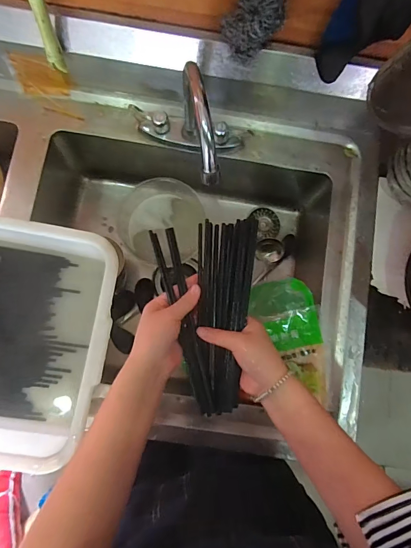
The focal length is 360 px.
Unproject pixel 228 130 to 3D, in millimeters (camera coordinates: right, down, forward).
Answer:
(38, -231, 583)

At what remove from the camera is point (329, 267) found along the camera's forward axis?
592 mm

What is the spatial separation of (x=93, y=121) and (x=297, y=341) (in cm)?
49.8

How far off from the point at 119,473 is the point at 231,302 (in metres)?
0.219

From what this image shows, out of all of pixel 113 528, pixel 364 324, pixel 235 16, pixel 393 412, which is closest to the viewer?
pixel 113 528

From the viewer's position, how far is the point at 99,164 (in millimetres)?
746

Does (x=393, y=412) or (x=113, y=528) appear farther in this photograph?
(x=393, y=412)

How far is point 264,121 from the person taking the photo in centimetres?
62.4

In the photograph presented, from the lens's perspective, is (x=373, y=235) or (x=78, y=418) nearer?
(x=78, y=418)

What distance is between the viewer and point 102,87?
2.047ft

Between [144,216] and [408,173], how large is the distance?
1.562ft

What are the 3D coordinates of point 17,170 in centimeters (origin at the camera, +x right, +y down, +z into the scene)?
(-31.5, -17.4, 61.4)

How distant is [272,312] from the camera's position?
592 mm

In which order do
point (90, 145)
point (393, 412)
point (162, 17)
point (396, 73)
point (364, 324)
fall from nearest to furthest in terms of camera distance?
point (396, 73) → point (162, 17) → point (364, 324) → point (90, 145) → point (393, 412)

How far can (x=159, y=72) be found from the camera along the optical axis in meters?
0.605

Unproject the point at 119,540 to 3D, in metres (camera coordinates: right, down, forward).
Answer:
(-0.094, 0.290, 0.393)

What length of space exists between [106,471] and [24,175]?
48.8 cm

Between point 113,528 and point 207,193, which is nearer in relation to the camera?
point 113,528

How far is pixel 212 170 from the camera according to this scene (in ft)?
1.406

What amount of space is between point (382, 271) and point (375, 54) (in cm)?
31.6

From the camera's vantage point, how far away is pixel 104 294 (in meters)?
0.481

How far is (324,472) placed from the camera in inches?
14.44

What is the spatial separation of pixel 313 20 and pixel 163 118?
24.9cm
